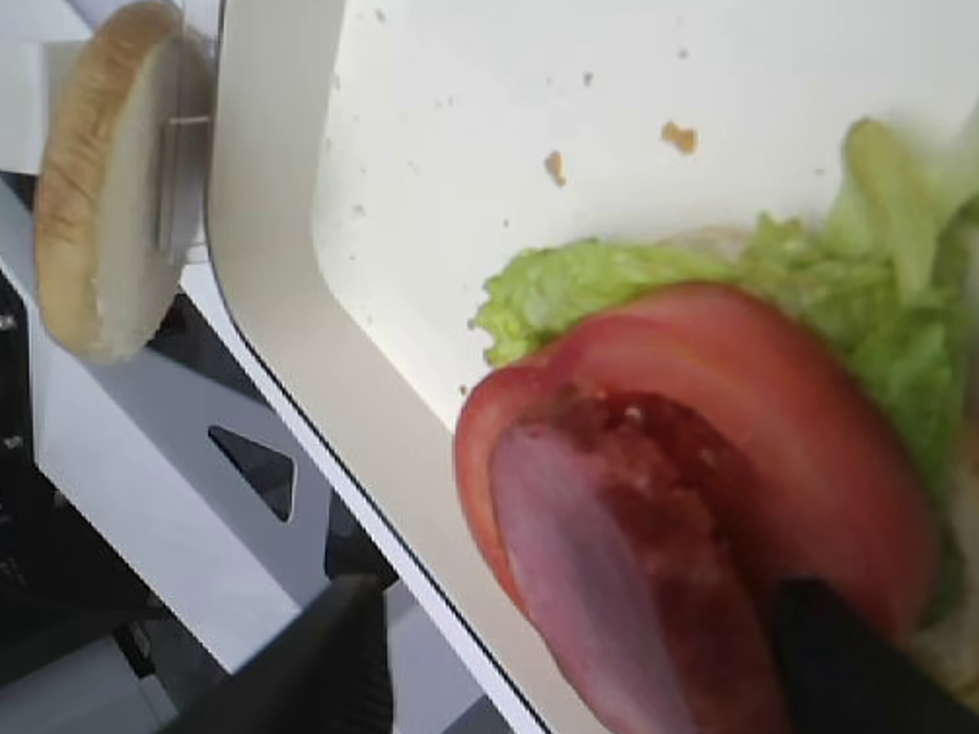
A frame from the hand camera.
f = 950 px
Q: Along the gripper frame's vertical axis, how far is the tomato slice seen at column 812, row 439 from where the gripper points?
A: 2.7 centimeters up
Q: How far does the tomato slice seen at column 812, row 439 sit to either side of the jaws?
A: 2.8 centimeters right
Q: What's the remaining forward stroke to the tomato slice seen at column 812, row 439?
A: 0.6 centimeters
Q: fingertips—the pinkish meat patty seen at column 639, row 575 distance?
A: 1.6 centimeters
